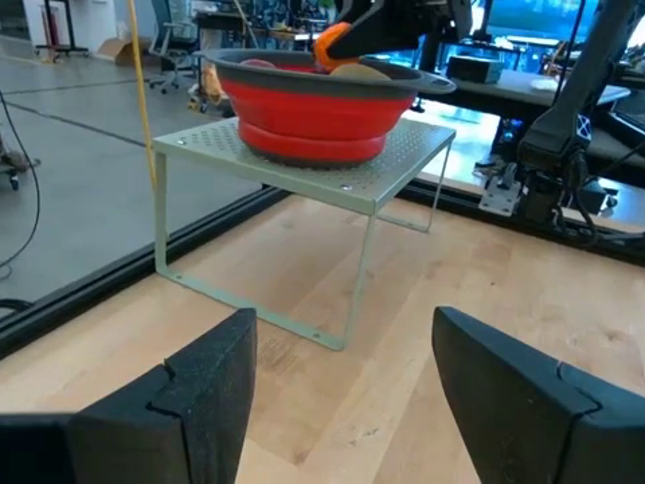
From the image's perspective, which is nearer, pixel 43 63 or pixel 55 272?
pixel 55 272

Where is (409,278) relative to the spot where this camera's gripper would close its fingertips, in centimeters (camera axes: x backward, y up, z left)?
(-42.3, -2.5, -9.9)

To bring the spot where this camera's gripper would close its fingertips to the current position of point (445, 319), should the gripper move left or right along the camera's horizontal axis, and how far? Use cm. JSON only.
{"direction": "right", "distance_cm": 2.3}

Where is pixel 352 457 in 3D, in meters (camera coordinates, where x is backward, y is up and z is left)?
(-0.308, -0.153, -0.021)

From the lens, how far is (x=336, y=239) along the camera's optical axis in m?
0.60

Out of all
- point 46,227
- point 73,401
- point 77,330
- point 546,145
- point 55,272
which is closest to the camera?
point 73,401

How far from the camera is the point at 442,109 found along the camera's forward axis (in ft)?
4.45

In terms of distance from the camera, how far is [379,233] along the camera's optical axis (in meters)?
0.63

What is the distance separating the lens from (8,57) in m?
5.02

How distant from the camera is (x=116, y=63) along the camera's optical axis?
550.4cm

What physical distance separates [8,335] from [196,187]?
2602 mm

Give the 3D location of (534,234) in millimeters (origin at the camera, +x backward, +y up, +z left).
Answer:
(-689, 11, -328)

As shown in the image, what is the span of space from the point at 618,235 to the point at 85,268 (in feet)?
6.49

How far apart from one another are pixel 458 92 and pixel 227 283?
0.93m

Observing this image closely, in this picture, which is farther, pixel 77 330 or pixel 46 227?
pixel 46 227

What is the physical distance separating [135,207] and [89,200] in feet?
0.92

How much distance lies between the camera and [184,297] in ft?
1.47

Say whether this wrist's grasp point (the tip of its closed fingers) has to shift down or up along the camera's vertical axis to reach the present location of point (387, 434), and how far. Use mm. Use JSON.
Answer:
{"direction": "down", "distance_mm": 126}

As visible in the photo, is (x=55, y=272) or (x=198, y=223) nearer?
(x=198, y=223)

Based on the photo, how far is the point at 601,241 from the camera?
2.146 ft

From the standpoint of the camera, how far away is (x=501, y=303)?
50.8 cm

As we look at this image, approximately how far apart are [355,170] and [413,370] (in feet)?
0.61

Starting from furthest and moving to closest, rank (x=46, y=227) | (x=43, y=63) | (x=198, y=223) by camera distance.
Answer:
(x=43, y=63) > (x=46, y=227) > (x=198, y=223)

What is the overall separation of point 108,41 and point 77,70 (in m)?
0.54

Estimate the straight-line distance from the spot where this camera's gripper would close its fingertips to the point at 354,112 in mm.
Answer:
258

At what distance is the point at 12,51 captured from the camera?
5.03m

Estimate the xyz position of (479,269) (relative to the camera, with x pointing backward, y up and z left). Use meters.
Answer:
(-0.573, -0.036, -0.202)
